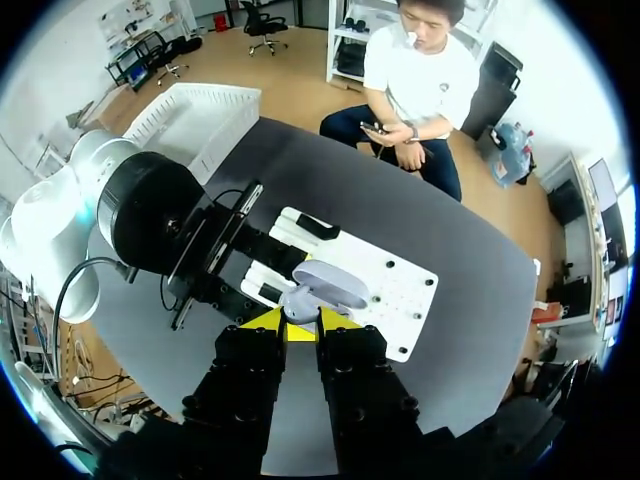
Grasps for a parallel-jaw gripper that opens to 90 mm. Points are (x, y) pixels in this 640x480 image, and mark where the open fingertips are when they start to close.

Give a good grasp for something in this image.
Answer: [[294, 216], [344, 241]]

